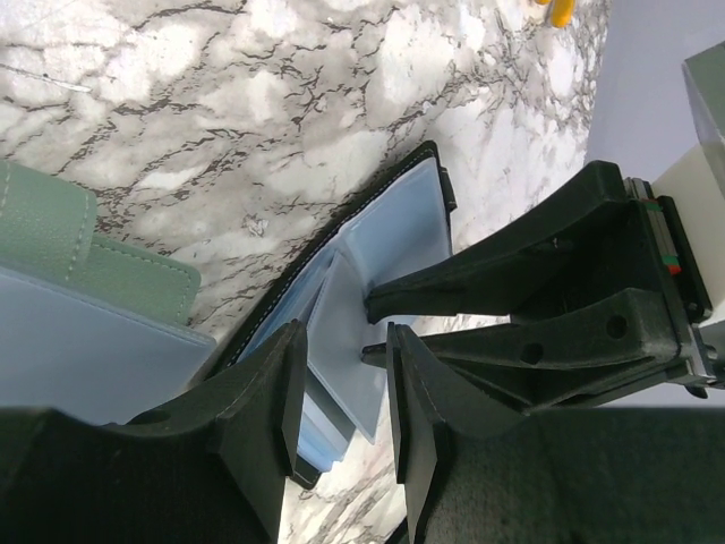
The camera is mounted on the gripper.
(1) Which sits in front relative to the camera, the surface at <136, 88> or the surface at <255, 190>? Format: JSON
Solution: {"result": "surface at <136, 88>"}
(2) What's the range from the camera to the surface at <630, 223>? Use centimetres. Format: JSON
Solution: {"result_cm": 16.1}
(3) Checking: how far is the surface at <536, 394> from my camera right now? Use centimetres. Format: JSON
Solution: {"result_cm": 19.3}
(4) Order the surface at <282, 469> and the surface at <525, 187> by distance to the camera: which is closest? Format: JSON
Solution: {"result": "surface at <282, 469>"}
(5) Distance of the surface at <332, 164> from the lens? Use centimetres. Format: JSON
Solution: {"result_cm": 18.9}
(6) What is the distance between the surface at <136, 88> and the surface at <525, 187>, measured point to point? Use centimetres. Format: JSON
Solution: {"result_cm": 33.8}
